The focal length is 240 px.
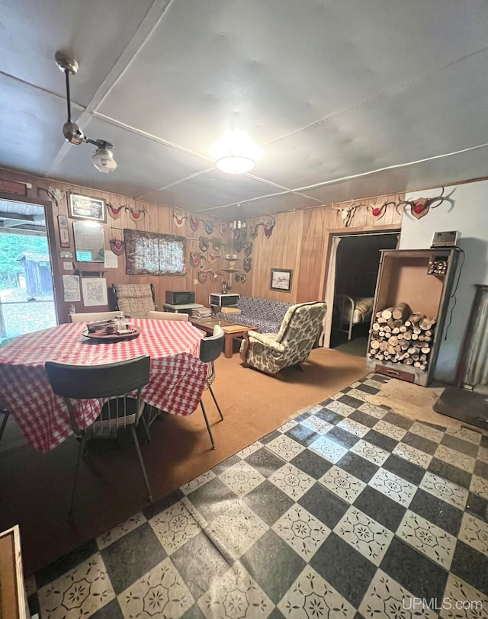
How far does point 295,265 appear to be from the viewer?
15.1ft

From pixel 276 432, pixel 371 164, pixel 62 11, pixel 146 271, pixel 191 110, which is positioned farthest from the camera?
pixel 146 271

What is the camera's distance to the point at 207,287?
17.9 ft

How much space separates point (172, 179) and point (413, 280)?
139 inches

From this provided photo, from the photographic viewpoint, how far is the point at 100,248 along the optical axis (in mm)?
3863

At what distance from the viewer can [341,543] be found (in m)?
1.24

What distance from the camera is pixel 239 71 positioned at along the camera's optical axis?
1349 millimetres

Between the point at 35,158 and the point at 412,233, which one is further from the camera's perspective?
the point at 412,233

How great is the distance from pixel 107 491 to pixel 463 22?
9.74ft

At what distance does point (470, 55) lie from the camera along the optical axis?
1.21m

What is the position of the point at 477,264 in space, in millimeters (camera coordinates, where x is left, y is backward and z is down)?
(-2715, -2838, -518)

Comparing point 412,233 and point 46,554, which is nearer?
point 46,554

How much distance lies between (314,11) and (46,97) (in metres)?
1.75

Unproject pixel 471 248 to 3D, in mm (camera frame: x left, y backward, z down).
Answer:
(-2664, -2859, -710)

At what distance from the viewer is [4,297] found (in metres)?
4.55

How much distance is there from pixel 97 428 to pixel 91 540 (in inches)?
20.1

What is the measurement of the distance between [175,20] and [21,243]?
580 centimetres

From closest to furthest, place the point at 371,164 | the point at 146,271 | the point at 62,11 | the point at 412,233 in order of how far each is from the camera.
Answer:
the point at 62,11
the point at 371,164
the point at 412,233
the point at 146,271

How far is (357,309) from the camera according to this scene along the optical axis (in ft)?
15.6

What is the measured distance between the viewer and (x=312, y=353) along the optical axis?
4129mm

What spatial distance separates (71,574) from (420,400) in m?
3.14

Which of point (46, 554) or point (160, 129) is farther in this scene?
point (160, 129)

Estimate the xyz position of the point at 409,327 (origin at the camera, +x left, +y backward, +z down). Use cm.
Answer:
(-211, -313, 23)
